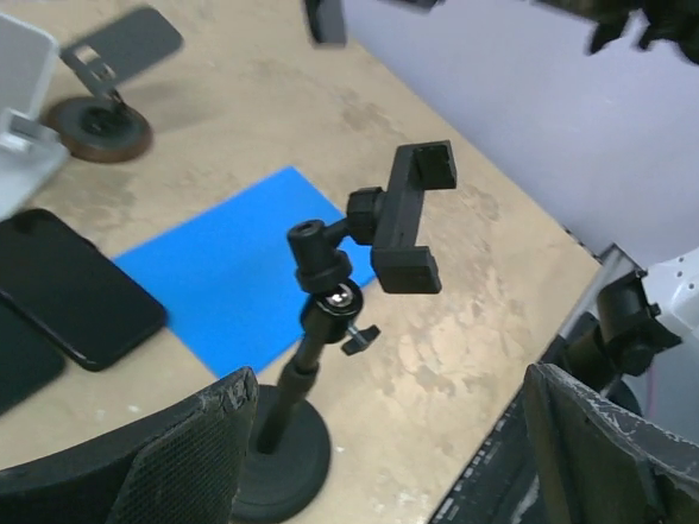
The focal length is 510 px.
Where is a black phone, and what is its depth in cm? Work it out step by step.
Pixel: (39, 264)
Edges: (29, 320), (93, 246)
Size in pixels = √((93 - 29)² + (320 - 246)²) = 98 px
Actual size ≈ 7.8 cm
Depth = focal length · actual size / size in pixels = 510 · 7.8 / 98 = 40.6 cm
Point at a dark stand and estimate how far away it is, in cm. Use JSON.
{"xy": [288, 458], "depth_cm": 40.2}
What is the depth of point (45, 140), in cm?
46.0
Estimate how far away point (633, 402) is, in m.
0.633
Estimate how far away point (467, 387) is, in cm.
54.4
